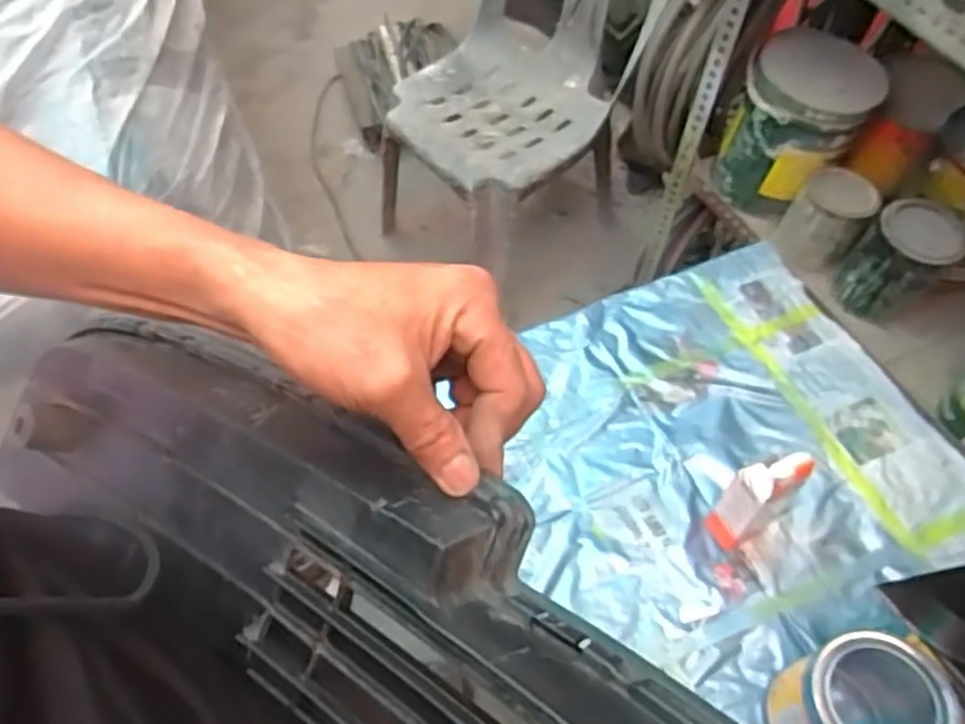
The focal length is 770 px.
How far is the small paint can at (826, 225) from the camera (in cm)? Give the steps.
Edges: (861, 175), (788, 267)
Actual size ≈ 16.6 cm
Apparent size = √((861 − 788)² + (267 − 175)²) = 117 px
Depth = focal length × actual size ÷ apparent size = 770 × 16.6 ÷ 117 = 109.2 cm
